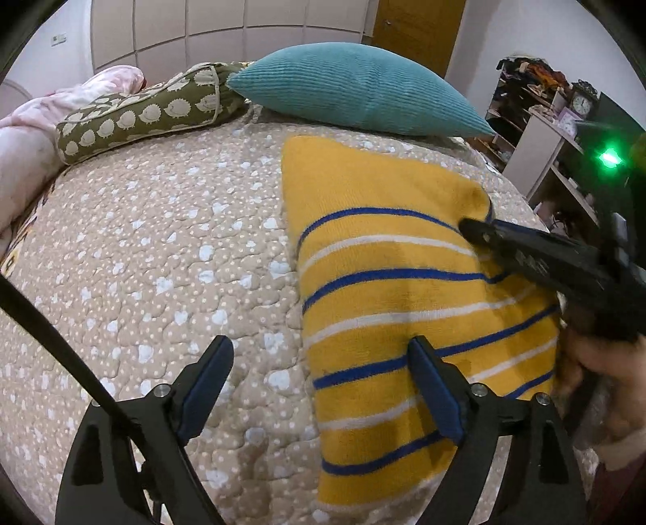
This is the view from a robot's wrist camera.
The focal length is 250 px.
Operator: Who's closer to the camera, the spot at pixel column 167, row 298 or the yellow knit garment @ column 395, row 290? Tell me briefly.
Robot: the yellow knit garment @ column 395, row 290
Operator: Please tell me the depth of the beige quilted bed @ column 162, row 250 as seen from the camera. Answer in a sentence.
Robot: I'd estimate 18.9 centimetres.
Operator: The olive hedgehog-print cushion @ column 149, row 113 or the spot at pixel column 321, row 368, which one's closer? Answer in a sentence.
Robot: The spot at pixel column 321, row 368 is the nearer one.
Operator: The teal pillow @ column 359, row 88: how much farther than the spot at pixel column 422, row 351? Answer in a sentence.
Robot: It's 18.0 centimetres deeper.
Operator: In this photo, does the spot at pixel column 360, row 351 lie less than 4 centimetres from the point the shot was taken from? Write 1 for yes and 0 for no.
Robot: 0
Operator: camera to the spot at pixel column 162, row 284 distance pls
Tell me briefly.
Robot: Around 17.0 centimetres.
